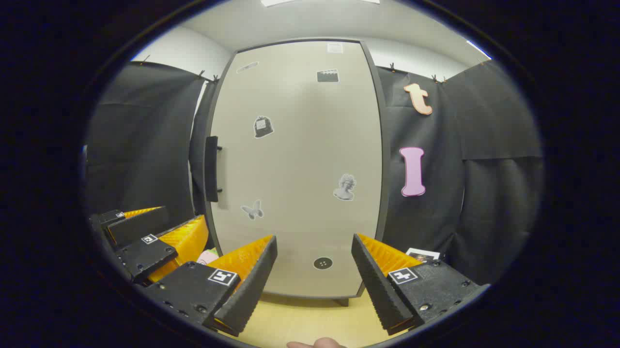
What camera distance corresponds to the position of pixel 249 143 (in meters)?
0.26

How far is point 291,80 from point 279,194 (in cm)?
25.3

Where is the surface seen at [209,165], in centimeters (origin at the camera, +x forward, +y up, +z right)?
(25.9, 2.9, -20.3)

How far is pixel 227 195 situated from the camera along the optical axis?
0.904ft

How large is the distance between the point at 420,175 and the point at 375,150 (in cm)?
59.4

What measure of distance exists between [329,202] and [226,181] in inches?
8.01

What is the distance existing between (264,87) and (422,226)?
3.061 feet

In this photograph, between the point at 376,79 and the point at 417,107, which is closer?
the point at 376,79

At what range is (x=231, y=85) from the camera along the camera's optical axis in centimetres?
26.5

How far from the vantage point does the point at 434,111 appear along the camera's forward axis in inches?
23.81

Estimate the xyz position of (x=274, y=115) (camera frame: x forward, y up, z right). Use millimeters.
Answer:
(256, 129, -68)

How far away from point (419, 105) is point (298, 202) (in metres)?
0.89

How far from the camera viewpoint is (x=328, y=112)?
0.801ft

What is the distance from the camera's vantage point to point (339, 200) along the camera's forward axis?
24.9cm

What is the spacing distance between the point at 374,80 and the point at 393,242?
81.3cm

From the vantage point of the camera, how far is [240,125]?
26.5 cm

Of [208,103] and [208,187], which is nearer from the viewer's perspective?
[208,187]

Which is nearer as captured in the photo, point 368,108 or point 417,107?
point 368,108

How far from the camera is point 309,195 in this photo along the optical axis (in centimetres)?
25.4

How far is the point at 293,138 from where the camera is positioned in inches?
9.97

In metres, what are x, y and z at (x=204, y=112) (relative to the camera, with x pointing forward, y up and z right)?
(0.786, 0.514, -0.743)
